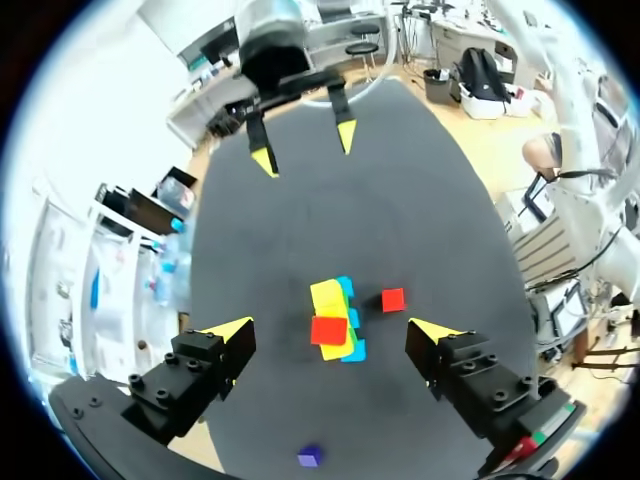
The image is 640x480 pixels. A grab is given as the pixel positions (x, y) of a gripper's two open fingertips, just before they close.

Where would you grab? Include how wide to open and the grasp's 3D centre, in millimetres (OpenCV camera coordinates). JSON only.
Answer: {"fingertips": [[375, 294], [412, 308]], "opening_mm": 60, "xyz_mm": [94, 84, 291]}

